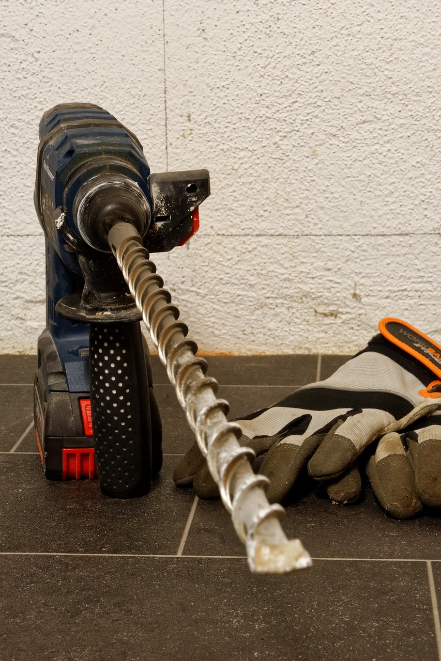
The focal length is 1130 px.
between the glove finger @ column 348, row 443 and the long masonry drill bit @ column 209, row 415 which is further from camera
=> the glove finger
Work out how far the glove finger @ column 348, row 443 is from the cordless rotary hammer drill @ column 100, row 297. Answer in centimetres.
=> 18.9 cm
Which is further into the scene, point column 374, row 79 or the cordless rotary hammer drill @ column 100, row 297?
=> point column 374, row 79
